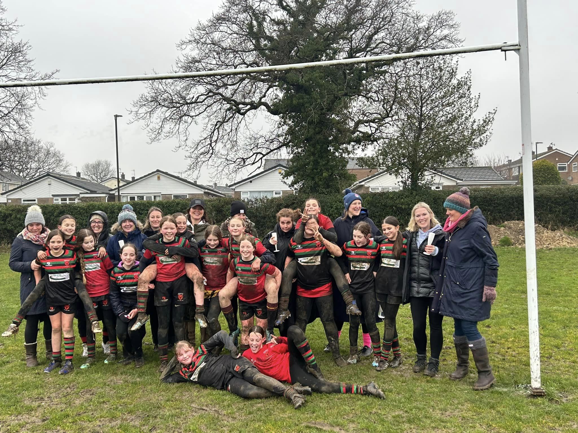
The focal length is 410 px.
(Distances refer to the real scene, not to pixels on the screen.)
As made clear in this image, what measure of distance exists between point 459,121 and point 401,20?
6721 millimetres

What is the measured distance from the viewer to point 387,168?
17.6 meters

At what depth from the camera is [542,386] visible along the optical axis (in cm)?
434

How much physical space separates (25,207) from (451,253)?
71.3 feet

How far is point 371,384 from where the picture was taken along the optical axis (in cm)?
426

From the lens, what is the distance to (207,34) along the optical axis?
1986 centimetres

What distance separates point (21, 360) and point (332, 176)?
15.6 metres

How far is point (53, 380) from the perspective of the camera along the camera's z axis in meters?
4.93

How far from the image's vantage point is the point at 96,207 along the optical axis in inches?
817

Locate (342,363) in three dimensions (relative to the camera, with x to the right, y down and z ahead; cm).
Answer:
(67, 185, 514)

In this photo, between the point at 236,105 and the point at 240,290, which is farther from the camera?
the point at 236,105

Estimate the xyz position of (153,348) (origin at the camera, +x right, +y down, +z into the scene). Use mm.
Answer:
(-2017, 1971, 6074)

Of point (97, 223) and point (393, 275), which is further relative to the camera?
point (97, 223)

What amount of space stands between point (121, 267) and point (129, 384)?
1.46m

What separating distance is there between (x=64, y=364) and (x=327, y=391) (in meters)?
3.50

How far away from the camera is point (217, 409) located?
160 inches

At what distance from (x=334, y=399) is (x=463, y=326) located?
1613 mm

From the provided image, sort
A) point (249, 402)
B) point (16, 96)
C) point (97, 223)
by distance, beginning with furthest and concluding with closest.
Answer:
point (16, 96), point (97, 223), point (249, 402)

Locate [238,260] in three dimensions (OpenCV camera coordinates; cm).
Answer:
(-61, 53, 496)

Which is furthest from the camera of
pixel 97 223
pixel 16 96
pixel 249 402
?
pixel 16 96

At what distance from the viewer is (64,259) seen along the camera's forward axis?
5191 mm

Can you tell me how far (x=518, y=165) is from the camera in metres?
56.2

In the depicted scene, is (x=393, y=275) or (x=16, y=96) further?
(x=16, y=96)
